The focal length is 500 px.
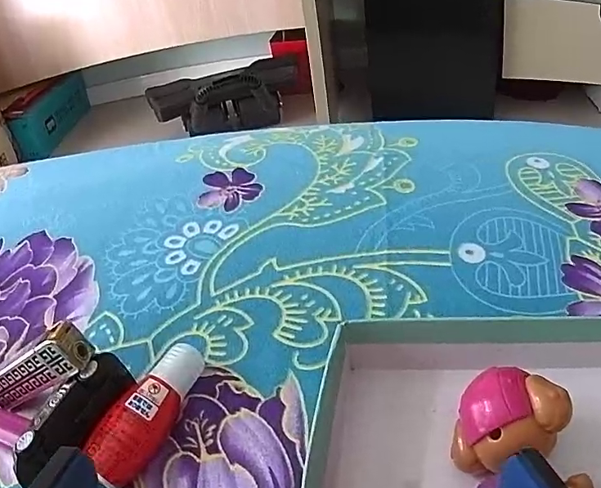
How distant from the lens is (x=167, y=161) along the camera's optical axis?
0.371 metres

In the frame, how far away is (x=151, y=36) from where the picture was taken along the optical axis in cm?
133.6

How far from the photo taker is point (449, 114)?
4.005 feet

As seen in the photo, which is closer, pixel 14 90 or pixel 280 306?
pixel 280 306

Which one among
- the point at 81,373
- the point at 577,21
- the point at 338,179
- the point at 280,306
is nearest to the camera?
the point at 81,373

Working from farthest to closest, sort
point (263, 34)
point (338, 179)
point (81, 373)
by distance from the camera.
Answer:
point (263, 34) → point (338, 179) → point (81, 373)

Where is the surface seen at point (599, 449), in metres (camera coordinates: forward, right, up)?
(0.165, 0.123, -0.079)

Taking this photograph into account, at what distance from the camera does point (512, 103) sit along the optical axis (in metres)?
1.285

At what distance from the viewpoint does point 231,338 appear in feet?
0.793

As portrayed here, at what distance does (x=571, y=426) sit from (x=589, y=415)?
0.010 metres

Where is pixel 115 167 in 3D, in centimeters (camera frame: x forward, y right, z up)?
(38.4, -14.8, 6.4)

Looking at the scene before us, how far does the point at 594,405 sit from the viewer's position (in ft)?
0.591

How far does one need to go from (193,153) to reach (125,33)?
1.187 m

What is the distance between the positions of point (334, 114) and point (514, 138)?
80.9 cm

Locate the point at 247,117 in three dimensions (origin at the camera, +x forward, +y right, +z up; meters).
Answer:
(1.229, -0.131, 0.320)

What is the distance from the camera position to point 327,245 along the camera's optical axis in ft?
0.906

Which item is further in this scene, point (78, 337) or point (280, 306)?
point (280, 306)

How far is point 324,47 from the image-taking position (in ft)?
3.115

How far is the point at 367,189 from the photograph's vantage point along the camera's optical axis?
30.6 cm

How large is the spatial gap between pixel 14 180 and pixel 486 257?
0.402m

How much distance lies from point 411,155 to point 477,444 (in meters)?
0.215

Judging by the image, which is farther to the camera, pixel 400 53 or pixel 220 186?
pixel 400 53

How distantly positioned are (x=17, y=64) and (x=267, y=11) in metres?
0.831
